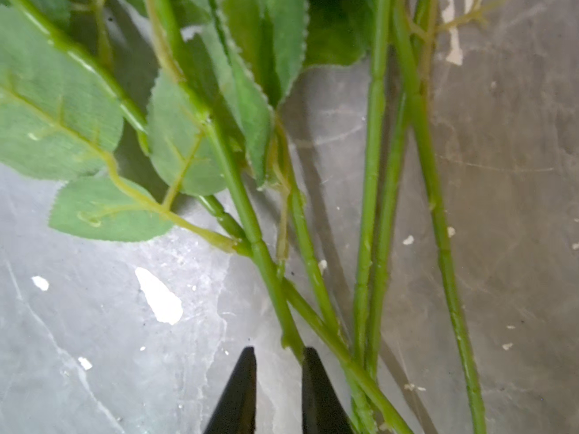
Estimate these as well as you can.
Relative move from jaws to the stems at <369, 201>? Answer in centimetres.
Right 3.6 centimetres / up 3.3 centimetres / forward 4.1 centimetres.
